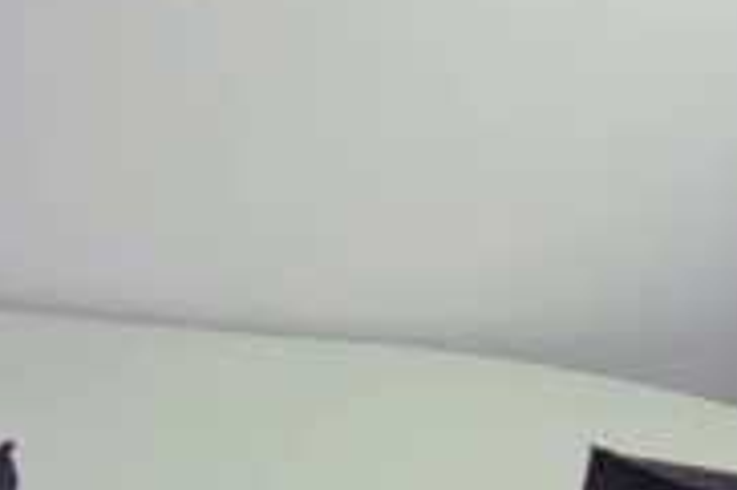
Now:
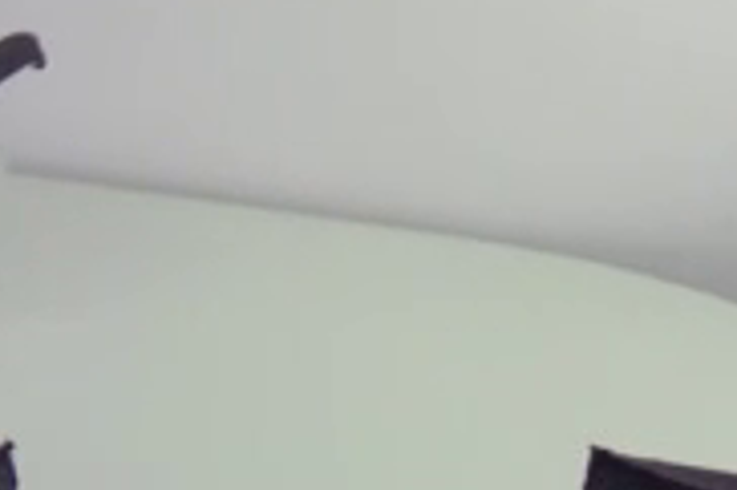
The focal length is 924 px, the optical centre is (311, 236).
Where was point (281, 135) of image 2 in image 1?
[161, 247]
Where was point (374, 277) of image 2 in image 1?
[259, 379]
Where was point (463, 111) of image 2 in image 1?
[338, 213]
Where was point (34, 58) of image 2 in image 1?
out of view
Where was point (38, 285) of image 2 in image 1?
out of view
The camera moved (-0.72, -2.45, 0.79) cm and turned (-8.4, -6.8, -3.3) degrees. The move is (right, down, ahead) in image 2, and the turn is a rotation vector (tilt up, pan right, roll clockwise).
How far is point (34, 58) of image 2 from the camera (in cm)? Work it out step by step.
Match in image 1: out of view, so can't triangulate
Depth ≈ 47.7 cm
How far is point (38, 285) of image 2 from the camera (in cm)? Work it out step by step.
Match in image 1: out of view, so can't triangulate
Depth ≈ 60.7 cm
